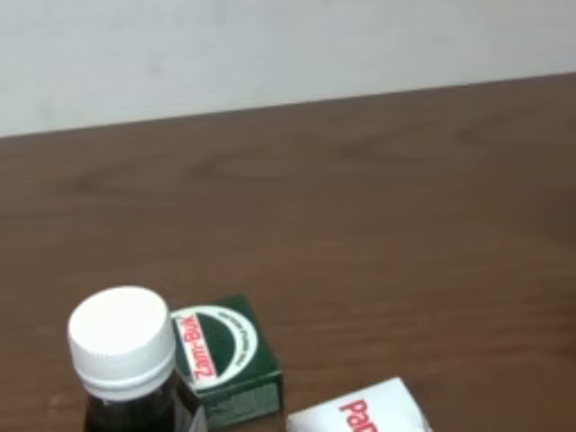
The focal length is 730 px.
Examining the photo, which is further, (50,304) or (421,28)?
(421,28)

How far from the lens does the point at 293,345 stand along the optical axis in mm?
368

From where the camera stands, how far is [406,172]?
0.517m

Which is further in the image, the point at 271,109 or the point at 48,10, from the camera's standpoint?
the point at 271,109

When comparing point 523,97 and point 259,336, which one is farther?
point 523,97

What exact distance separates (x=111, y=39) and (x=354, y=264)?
0.935 ft

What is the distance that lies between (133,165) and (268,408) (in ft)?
0.912

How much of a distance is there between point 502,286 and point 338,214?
121mm

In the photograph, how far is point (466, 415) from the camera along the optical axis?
0.321 metres

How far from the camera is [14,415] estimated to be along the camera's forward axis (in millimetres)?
337

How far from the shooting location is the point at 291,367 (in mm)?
353

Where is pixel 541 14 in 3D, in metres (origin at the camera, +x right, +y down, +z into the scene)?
(0.222, -0.177, 0.626)

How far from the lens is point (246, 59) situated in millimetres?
602

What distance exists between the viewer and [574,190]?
48.3 cm

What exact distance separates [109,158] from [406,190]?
0.739 ft

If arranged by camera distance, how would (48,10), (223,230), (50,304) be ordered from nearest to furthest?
(50,304)
(223,230)
(48,10)

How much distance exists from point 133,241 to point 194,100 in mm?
192

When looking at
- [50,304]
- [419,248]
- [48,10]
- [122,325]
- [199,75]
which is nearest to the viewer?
[122,325]

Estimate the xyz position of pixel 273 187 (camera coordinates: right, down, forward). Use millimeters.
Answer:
(-9, -19, 507)

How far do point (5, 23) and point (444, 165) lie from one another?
1.127 ft

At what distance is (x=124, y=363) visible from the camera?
0.678ft

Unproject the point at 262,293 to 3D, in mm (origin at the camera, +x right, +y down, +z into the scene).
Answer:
(-13, 42, 404)

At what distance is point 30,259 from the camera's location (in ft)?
1.463
